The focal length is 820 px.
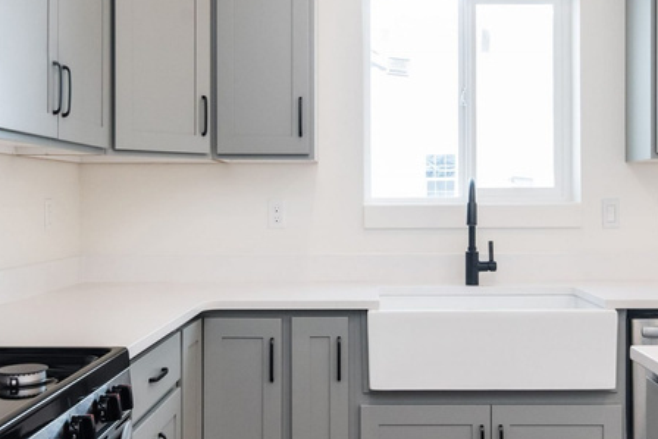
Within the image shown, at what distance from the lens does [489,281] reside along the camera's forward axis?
3156 millimetres

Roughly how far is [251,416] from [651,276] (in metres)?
1.65

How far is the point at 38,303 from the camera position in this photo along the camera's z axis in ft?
8.27

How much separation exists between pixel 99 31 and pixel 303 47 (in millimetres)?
720

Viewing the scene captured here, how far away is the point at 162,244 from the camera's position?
3.23m

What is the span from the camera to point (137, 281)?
3.19 meters

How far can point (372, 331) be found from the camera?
256cm

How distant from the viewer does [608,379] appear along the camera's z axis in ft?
8.30

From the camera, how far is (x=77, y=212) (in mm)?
3228

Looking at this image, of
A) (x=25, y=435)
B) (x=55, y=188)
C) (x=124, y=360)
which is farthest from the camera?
(x=55, y=188)

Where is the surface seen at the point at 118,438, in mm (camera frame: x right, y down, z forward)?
(-403, 420, 1588)

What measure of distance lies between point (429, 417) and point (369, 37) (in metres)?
1.56

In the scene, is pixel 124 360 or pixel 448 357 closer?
pixel 124 360

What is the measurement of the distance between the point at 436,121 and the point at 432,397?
1231 millimetres

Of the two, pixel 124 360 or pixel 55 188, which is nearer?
pixel 124 360

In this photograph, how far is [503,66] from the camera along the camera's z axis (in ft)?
11.0

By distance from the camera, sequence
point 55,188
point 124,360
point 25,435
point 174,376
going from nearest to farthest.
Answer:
1. point 25,435
2. point 124,360
3. point 174,376
4. point 55,188

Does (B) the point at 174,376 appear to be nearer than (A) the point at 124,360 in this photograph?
No

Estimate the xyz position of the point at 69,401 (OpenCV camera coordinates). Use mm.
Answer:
(-436, 308, 1400)

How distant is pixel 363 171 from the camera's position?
3.22 m

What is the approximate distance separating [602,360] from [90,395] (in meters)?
1.64

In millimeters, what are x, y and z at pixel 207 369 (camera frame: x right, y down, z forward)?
(-378, 471, 2593)

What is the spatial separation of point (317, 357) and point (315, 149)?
832 millimetres
